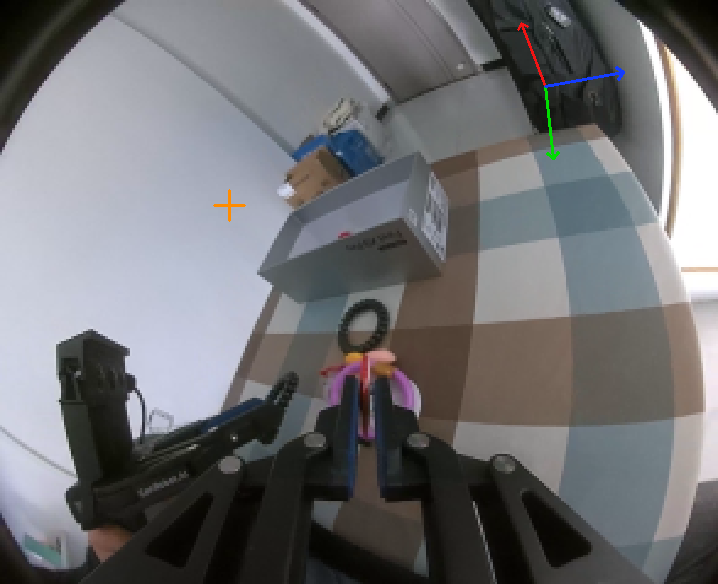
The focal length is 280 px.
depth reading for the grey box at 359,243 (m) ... 0.196
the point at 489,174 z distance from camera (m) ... 0.226
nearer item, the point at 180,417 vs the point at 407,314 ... point at 407,314
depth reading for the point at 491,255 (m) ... 0.183
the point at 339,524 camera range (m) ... 0.141
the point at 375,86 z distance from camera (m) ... 1.823
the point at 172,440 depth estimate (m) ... 0.156
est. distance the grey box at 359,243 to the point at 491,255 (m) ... 0.097
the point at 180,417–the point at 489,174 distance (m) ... 1.147
